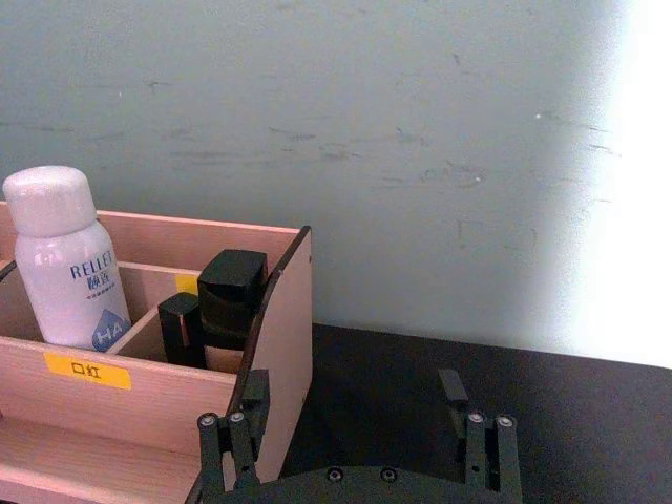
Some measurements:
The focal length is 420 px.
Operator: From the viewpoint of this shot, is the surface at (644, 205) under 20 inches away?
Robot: Yes.
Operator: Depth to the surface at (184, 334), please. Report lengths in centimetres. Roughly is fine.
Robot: 22 centimetres.
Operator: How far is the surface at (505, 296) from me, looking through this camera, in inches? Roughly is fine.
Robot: 15 inches.
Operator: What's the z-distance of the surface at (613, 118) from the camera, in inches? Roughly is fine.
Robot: 12 inches.
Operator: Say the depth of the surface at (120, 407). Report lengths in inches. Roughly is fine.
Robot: 9 inches.
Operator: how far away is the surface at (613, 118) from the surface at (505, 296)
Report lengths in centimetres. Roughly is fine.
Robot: 17 centimetres.
